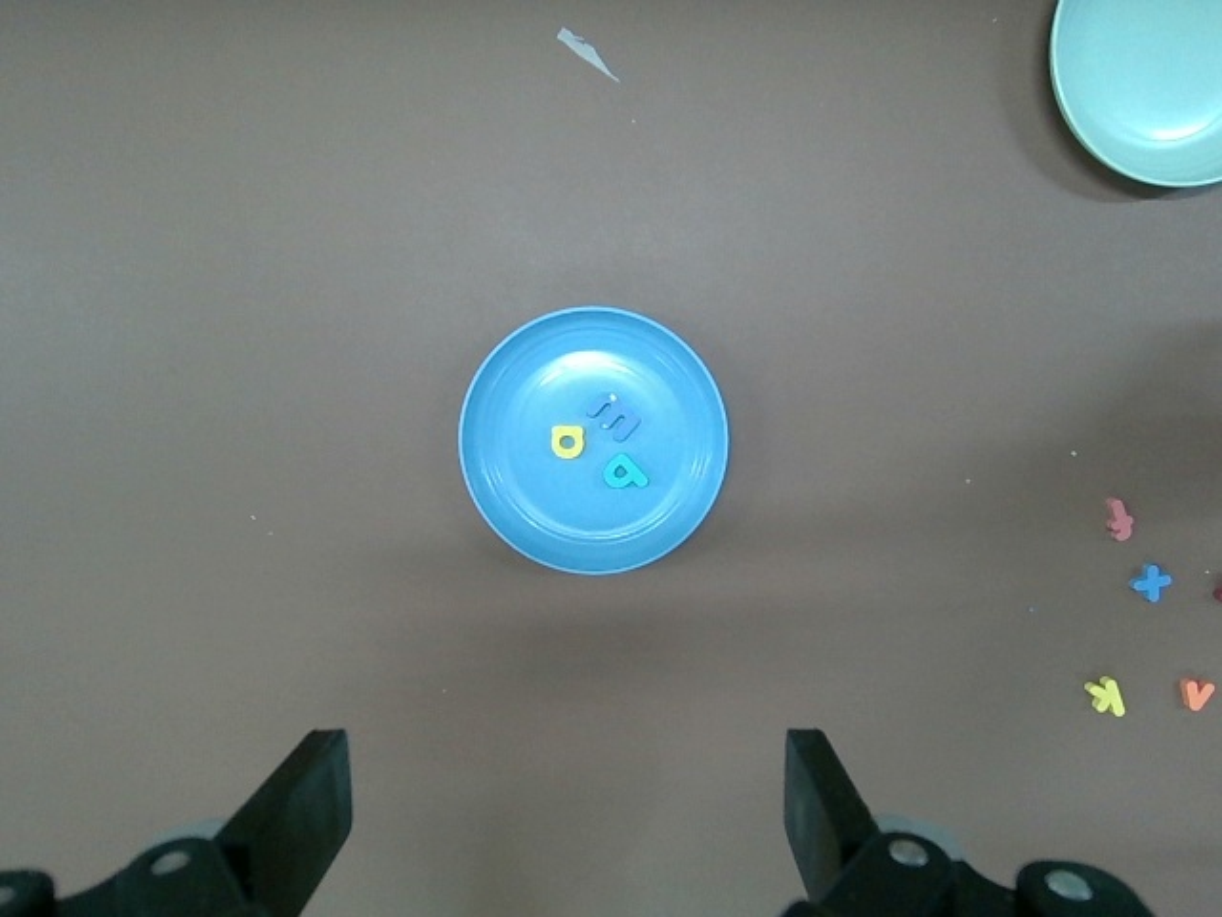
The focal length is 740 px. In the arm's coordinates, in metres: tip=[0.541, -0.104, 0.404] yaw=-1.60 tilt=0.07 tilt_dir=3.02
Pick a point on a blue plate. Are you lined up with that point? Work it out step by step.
Blue plate: pixel (592, 428)
Spot straight below the gripper: (607, 465)
Gap right in the picture ~ -0.010 m
Gap up in the picture ~ 0.028 m
Picture right, in the arm's axes = (cos(yaw), sin(yaw)) = (cos(-1.60), sin(-1.60)) = (-0.029, -1.000)
Picture up, in the arm's axes = (-sin(yaw), cos(yaw)) = (1.000, -0.029)
Move = gap right * picture right + gap up * picture up = -0.010 * (-0.029, -1.000) + 0.028 * (1.000, -0.029) = (0.028, 0.009) m
Target = tip + move = (0.541, -0.104) + (0.028, 0.009) = (0.569, -0.095) m
Distance to move = sqrt(0.028**2 + 0.009**2) = 0.029 m
Lined up (within 0.02 m)? 0.029 >= 0.02, so no
